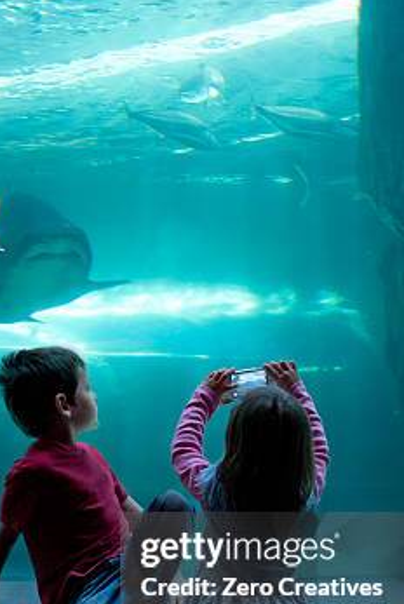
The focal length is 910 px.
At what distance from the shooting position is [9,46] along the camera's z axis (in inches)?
367

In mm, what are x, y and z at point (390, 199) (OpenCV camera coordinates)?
(1462, -789, 7151)

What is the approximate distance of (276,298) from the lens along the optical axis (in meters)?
11.6

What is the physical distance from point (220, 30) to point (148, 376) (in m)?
4.86

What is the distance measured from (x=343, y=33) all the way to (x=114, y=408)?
19.9ft

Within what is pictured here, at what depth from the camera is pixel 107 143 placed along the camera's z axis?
11.3 metres

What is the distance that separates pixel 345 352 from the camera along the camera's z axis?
11.6m

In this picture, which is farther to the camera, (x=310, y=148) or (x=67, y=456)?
(x=310, y=148)

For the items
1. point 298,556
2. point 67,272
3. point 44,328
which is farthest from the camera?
point 44,328

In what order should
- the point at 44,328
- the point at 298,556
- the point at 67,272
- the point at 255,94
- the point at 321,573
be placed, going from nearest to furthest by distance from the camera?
the point at 298,556 → the point at 321,573 → the point at 67,272 → the point at 44,328 → the point at 255,94

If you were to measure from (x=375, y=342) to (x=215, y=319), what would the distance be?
198cm

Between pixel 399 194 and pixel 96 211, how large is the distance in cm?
572

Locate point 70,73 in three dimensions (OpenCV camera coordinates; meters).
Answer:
(-1.37, -2.36, 9.75)

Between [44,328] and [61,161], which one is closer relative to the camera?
[44,328]

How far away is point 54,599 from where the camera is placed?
1.79 meters

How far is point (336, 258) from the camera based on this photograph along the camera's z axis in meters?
12.6

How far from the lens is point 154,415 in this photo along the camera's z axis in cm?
1361

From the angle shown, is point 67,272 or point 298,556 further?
point 67,272

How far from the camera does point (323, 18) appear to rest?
9.82 meters

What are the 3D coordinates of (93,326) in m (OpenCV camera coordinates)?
(-1.08, 0.24, 9.06)

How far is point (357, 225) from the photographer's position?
12.5 meters

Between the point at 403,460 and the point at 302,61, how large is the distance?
183 inches

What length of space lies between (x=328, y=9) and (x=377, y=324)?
3.61 metres
